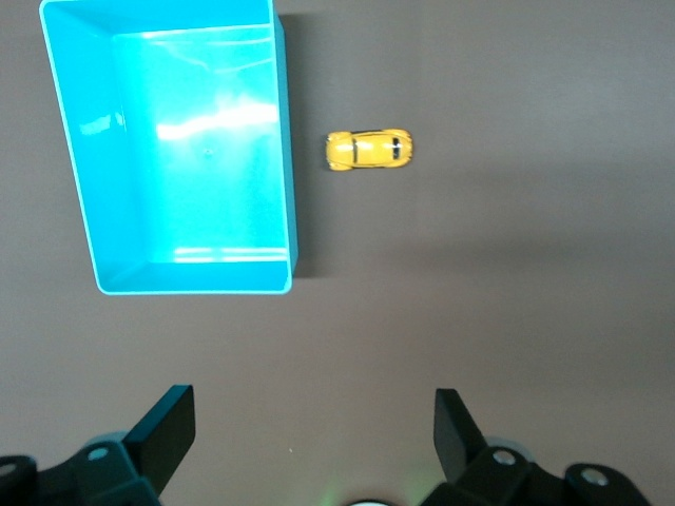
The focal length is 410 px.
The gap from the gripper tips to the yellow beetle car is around 37.8 cm.
